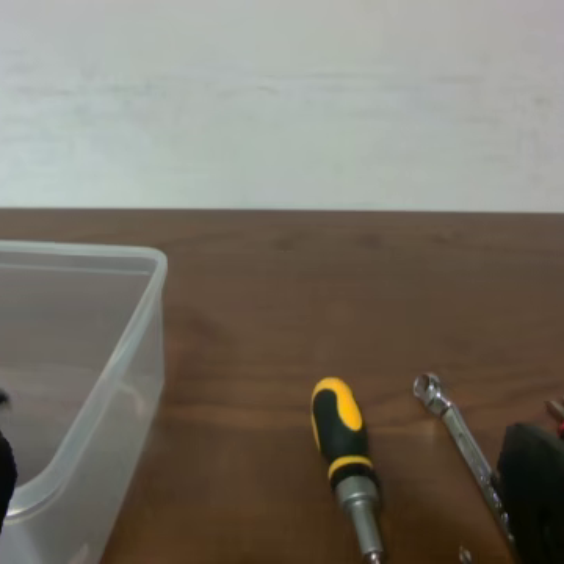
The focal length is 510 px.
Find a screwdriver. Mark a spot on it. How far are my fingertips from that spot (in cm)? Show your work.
Where the fingertips would meet: at (249, 466), depth ≈ 9.5 cm
Screwdriver: at (337, 420), depth ≈ 28.7 cm
Forward = object depth - fingertip depth = 28.7 - 9.5 = 19.2 cm
Right of the fingertips ≈ 4.9 cm
Down from the fingertips ≈ 4.5 cm
Total distance = √(forward² + right² + down²) = √(19.2² + 4.9² + 4.5²) = 20.3 cm
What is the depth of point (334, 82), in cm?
54.0
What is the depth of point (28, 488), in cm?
16.7
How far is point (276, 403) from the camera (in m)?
0.340
